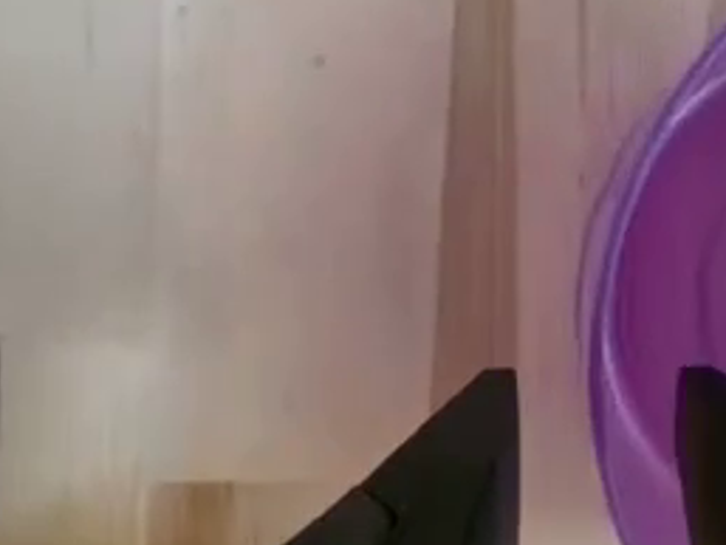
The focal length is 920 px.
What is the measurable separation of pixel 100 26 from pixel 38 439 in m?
0.064

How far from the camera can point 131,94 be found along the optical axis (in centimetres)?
14.6

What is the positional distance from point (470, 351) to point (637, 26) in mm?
61

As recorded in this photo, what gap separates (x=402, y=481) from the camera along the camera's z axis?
0.076 meters

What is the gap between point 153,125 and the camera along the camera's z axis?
14.7 cm

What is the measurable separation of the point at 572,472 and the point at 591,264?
37 mm

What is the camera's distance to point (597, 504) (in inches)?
6.23

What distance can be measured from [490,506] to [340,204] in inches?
3.22

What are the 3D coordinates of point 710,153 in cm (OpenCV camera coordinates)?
(5.9, -2.0, 14.9)

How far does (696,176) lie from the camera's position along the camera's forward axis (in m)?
0.150

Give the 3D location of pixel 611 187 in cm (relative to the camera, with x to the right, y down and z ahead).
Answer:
(4.2, -1.4, 15.0)

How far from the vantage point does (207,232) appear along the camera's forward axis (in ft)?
0.490

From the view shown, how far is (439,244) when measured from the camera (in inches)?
5.94

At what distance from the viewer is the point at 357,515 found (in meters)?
0.070

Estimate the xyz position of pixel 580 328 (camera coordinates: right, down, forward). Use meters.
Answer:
(0.037, 0.010, 0.153)

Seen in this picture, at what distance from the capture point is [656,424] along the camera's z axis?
6.10 inches

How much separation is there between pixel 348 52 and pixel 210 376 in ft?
0.184

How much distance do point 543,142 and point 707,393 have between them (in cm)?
6.7
